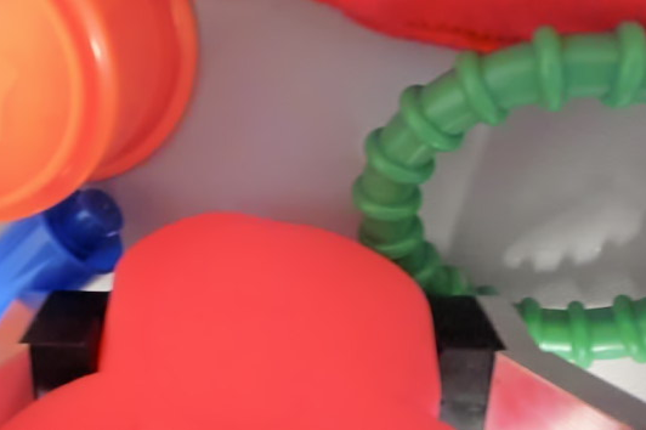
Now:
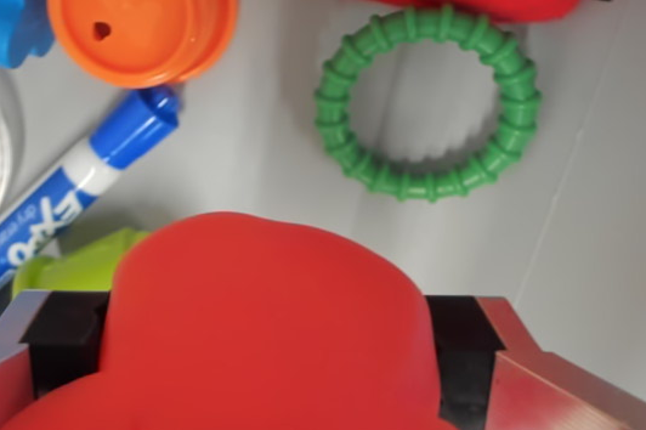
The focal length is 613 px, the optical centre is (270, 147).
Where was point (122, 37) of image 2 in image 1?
out of view
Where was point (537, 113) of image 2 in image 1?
out of view
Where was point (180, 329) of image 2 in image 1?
moved
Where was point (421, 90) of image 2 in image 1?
[529, 201]
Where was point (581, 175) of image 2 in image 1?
out of view
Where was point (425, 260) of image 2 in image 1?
out of view
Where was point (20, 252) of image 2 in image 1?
out of view
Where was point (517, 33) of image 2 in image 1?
out of view
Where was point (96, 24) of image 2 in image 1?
out of view
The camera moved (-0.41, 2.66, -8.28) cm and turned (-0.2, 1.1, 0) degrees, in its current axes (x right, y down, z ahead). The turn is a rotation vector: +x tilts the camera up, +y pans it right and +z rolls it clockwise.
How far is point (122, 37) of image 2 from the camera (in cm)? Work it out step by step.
Match in image 1: out of view, so can't triangulate
Estimated depth: about 16.1 cm
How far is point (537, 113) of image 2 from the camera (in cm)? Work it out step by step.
Match in image 1: out of view, so can't triangulate
Estimated depth: about 18.2 cm
